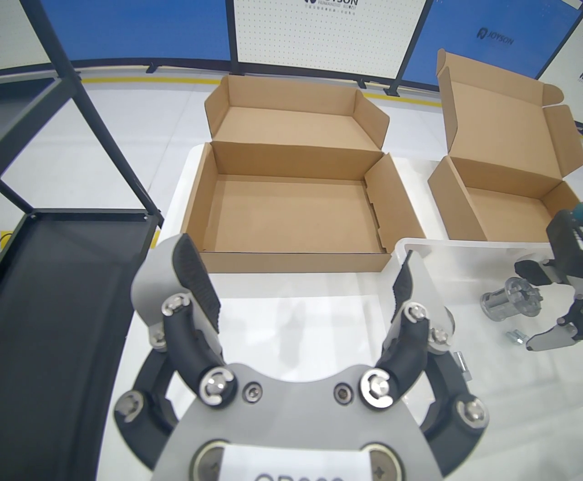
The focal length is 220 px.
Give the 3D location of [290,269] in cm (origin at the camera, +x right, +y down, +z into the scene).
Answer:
(0.1, 3.9, 31.1)

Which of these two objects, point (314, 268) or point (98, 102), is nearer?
point (314, 268)

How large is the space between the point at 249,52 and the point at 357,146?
70.23 inches

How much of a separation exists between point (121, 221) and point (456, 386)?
0.699 m

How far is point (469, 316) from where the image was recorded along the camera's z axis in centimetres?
32.1

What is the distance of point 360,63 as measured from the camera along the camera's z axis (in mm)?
1659

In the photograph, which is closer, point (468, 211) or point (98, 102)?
point (468, 211)

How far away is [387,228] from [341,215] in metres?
0.083

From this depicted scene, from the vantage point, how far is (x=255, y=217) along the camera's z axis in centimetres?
37.4

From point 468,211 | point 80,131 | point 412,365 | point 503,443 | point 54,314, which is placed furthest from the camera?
point 80,131

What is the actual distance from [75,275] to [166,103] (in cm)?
162.3

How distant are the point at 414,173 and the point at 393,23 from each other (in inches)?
69.36

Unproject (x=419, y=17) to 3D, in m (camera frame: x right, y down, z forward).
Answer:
(0.929, -1.621, 1.411)

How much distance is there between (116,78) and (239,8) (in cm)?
119.2

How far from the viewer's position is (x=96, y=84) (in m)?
1.634

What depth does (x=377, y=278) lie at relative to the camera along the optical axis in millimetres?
329

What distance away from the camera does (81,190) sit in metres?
1.096

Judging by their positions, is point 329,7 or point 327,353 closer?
point 327,353

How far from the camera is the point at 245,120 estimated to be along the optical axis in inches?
17.74

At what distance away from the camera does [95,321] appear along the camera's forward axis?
0.410m

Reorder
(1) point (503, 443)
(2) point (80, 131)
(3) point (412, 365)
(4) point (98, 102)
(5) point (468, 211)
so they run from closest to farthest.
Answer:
(3) point (412, 365) → (1) point (503, 443) → (5) point (468, 211) → (2) point (80, 131) → (4) point (98, 102)

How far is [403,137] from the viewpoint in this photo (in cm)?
159.7

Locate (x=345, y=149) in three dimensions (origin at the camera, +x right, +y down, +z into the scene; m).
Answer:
(0.099, -0.168, 0.391)
